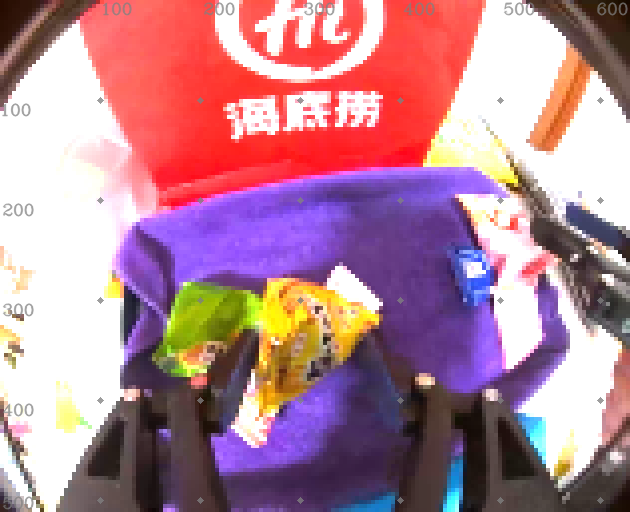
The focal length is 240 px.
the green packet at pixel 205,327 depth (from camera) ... 104 mm.
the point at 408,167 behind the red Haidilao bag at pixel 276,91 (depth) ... 72 mm.
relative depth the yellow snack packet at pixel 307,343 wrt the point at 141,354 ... -23 mm.
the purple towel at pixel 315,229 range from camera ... 186 mm.
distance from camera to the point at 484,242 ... 151 mm.
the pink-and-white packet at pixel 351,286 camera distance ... 151 mm.
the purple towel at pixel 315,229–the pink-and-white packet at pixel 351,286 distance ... 59 mm.
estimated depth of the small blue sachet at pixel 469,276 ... 157 mm.
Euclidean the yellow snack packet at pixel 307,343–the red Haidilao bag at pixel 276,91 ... 132 mm.
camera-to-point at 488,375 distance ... 138 mm.
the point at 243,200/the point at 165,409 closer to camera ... The point at 165,409.
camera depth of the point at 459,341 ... 150 mm.
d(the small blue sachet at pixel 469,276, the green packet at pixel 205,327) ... 180 mm.
